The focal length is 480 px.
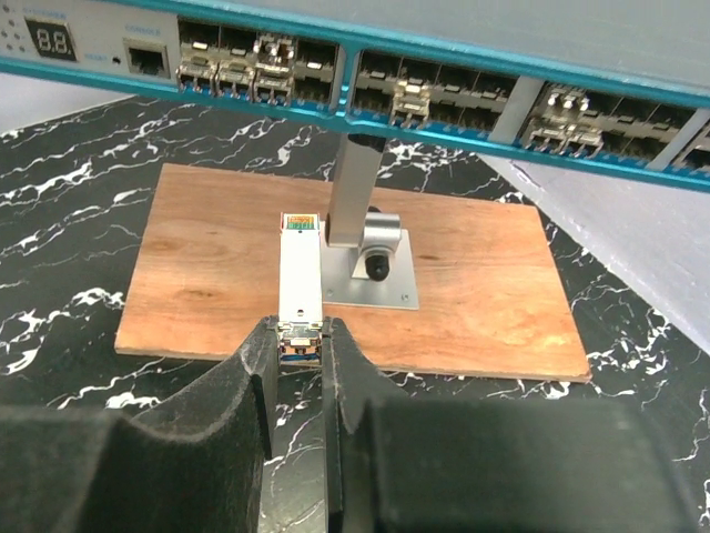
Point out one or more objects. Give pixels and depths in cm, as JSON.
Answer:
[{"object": "plug", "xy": [300, 277], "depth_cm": 15.2}]

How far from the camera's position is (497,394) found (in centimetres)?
45.1

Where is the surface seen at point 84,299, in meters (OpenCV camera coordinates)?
(-0.243, 0.029, 0.416)

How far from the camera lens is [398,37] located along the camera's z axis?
6.50 inches

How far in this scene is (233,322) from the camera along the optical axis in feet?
1.380

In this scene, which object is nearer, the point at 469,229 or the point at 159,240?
the point at 159,240

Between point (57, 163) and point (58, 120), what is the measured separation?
7.3cm

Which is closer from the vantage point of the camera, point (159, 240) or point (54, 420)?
point (54, 420)

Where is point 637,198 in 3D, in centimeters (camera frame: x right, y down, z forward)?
(31.1, -7.5, 54.9)

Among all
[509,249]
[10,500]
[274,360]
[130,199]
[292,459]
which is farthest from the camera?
[509,249]

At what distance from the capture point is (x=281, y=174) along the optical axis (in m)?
0.556

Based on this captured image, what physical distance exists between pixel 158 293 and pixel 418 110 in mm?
324

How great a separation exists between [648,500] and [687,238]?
0.596 meters

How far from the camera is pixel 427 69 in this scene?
177 mm

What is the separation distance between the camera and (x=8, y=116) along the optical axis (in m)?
0.518

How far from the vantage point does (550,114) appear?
0.179 m

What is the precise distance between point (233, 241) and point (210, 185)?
0.261ft

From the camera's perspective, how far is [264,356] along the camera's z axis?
0.343 feet
